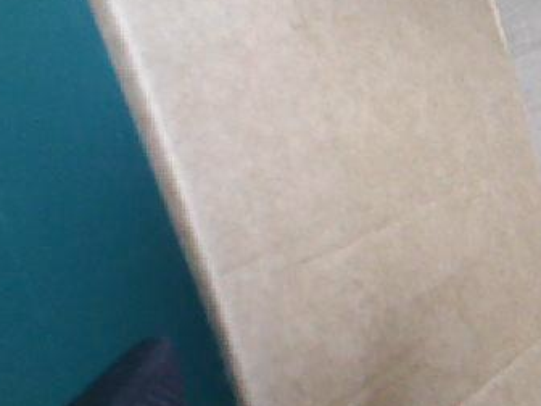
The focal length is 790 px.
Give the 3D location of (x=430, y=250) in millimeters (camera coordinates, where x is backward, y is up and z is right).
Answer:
(-158, -10, 32)

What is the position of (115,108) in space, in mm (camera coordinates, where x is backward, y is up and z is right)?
(-231, 27, -44)

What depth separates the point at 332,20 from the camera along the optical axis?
14.4 cm

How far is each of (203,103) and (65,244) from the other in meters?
0.131

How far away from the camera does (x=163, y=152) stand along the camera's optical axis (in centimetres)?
11.4

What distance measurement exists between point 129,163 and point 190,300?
43 millimetres

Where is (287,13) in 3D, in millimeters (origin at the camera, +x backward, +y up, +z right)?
(-135, 32, 3)

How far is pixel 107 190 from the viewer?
234 millimetres

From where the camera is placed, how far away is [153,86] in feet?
0.373

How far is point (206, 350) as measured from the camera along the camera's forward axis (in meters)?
0.235

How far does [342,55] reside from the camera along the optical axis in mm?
145

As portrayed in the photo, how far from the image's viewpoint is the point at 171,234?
233mm

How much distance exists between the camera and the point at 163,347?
0.376 ft

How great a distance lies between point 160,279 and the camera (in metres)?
0.235

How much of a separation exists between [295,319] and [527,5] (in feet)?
0.431

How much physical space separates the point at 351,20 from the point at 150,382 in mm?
78
